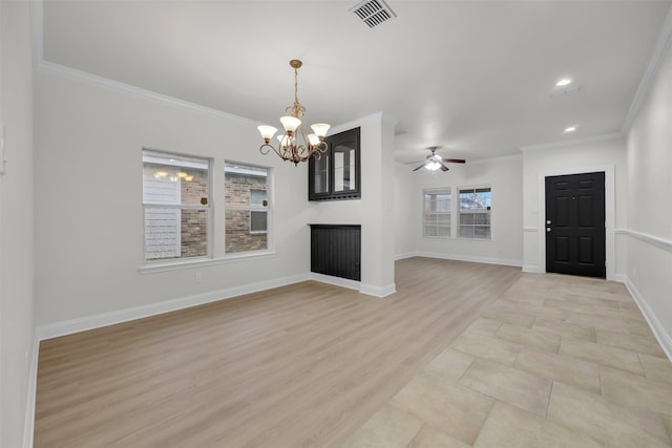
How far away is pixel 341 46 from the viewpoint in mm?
2676

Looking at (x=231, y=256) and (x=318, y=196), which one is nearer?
(x=231, y=256)

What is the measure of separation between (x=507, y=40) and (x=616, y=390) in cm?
291

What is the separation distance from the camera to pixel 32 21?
7.36 feet

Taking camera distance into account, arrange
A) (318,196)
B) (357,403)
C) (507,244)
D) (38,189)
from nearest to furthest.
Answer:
(357,403), (38,189), (318,196), (507,244)

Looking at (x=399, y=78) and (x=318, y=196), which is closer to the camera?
(x=399, y=78)

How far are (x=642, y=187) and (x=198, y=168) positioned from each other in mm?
5956

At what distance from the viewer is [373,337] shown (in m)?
2.96

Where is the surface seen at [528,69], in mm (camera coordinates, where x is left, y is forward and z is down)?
(-2064, 3109, -1654)

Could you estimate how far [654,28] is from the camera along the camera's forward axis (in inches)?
96.7

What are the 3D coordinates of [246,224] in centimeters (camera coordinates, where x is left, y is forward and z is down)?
(148, 478, 0)

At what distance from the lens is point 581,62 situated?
2977 mm

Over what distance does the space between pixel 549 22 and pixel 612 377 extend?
2.84 meters

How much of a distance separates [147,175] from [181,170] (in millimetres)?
422

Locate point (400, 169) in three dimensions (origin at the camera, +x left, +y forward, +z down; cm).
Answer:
(-187, 842, -158)

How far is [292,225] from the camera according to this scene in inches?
209

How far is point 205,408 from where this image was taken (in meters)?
1.87

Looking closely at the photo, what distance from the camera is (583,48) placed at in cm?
274

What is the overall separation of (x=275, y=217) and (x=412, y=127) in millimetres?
2849

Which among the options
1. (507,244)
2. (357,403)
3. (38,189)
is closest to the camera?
(357,403)

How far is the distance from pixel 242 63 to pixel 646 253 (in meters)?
5.15

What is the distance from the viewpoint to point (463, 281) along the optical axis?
5488 millimetres

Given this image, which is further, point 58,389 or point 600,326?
point 600,326
